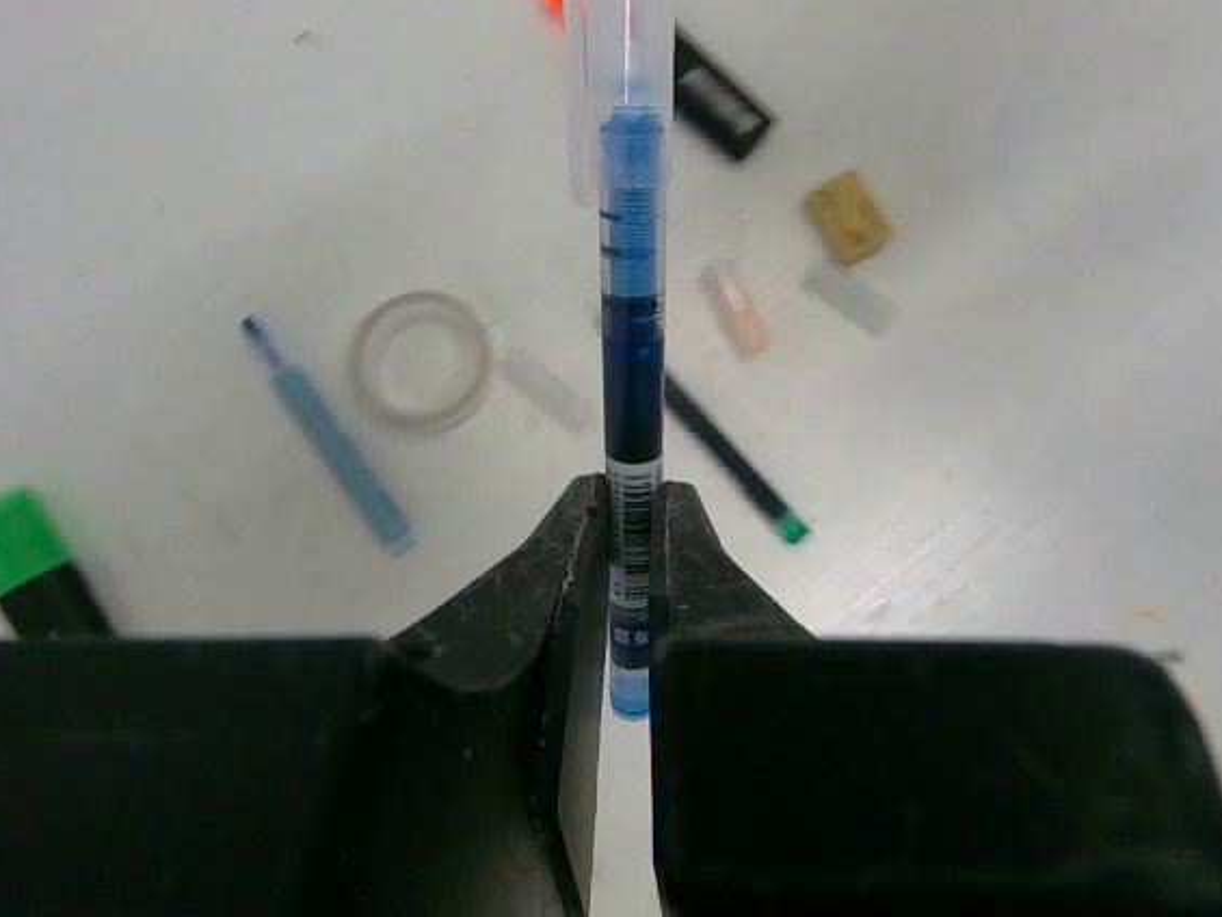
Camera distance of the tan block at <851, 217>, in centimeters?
Approximately 33.5 centimeters
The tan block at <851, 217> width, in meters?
Approximately 0.025 meters
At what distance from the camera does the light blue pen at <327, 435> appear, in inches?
Approximately 12.4 inches
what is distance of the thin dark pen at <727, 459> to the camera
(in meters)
Approximately 0.329 meters
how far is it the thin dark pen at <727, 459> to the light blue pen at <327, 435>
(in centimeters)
Approximately 15.0 centimeters
